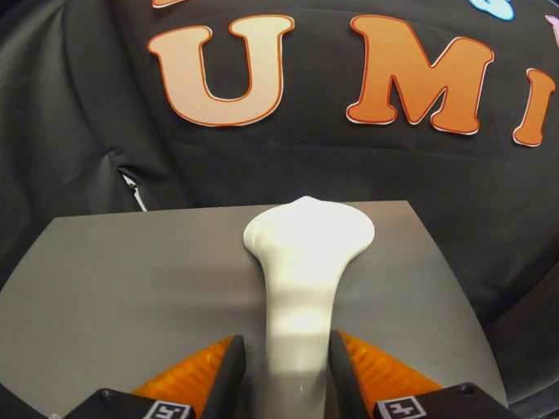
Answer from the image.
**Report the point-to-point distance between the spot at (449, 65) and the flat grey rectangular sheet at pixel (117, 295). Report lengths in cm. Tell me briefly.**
My estimate is 76.1 centimetres.

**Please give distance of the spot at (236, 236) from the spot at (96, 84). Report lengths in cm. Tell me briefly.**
Straight line: 71.7 centimetres.

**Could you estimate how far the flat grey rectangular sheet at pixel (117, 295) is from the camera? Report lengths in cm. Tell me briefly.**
I'd say 19.2 centimetres.

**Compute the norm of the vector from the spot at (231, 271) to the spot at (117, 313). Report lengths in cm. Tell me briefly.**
Estimated: 11.2 centimetres.

